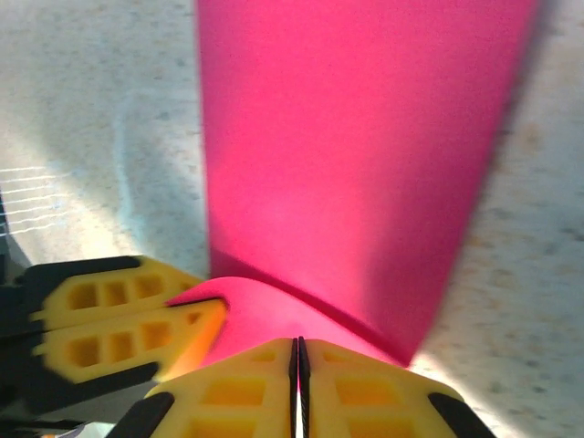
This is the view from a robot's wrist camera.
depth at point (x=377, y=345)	0.104 metres
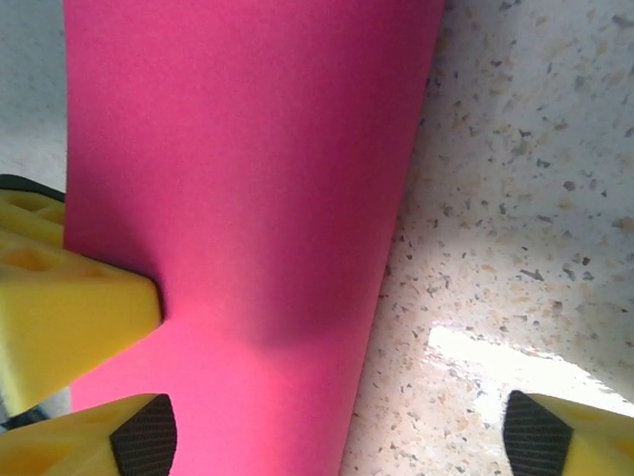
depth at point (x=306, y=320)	0.111 metres
